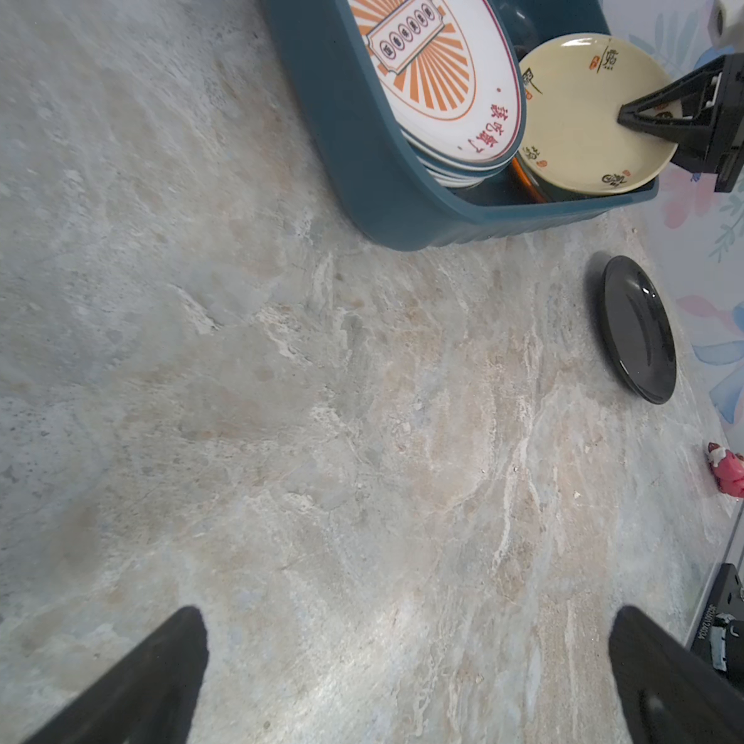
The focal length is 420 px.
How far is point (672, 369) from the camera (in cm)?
46.4
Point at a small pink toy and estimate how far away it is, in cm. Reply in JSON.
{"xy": [734, 472], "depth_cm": 49.7}
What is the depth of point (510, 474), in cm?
29.1
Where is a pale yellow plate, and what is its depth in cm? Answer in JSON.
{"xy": [578, 111], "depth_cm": 38.0}
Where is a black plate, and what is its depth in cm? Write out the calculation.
Position in the image: (637, 330)
Opposite edges: (608, 261), (664, 403)
Size in the image = sqrt((664 - 608)^2 + (403 - 261)^2) = 153 px
True size: about 14.9 cm
Distance from the camera = focal length * true size / size in the image = 420 * 14.9 / 153 = 40.9 cm
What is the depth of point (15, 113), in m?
0.16
